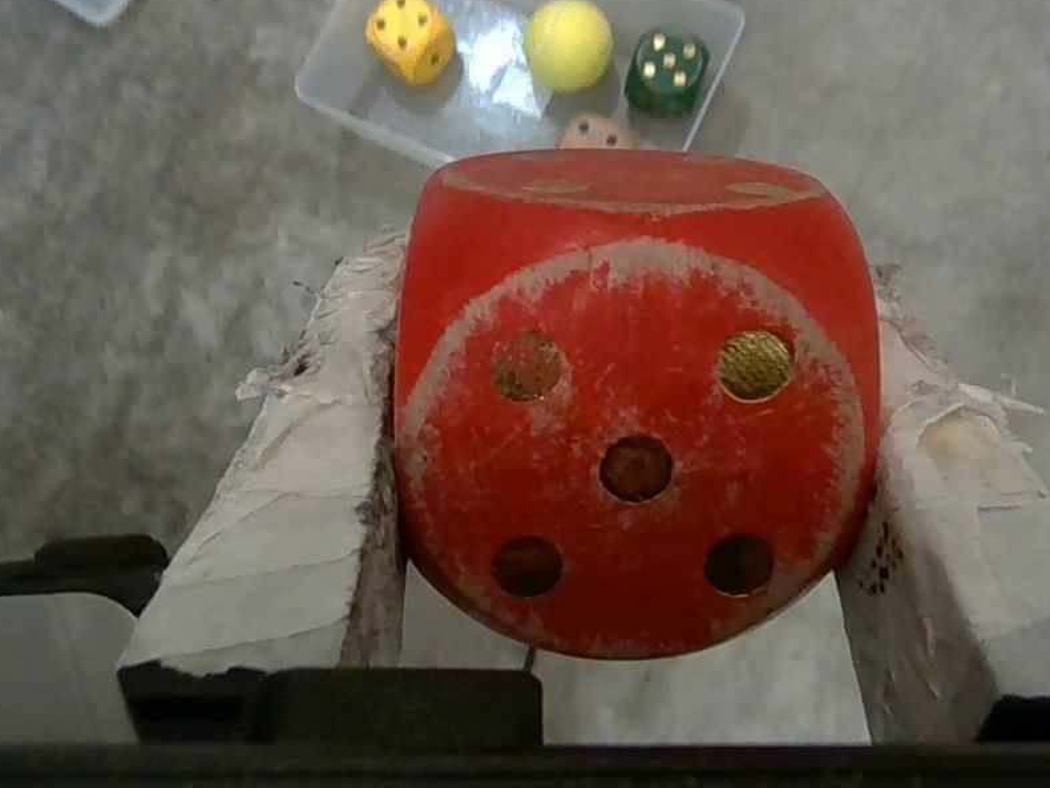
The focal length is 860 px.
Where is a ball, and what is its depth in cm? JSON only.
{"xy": [570, 25], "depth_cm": 59.0}
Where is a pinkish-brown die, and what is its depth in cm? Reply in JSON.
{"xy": [594, 125], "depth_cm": 58.8}
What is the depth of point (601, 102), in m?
0.637
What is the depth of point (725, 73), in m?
0.636
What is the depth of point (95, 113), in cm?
67.2
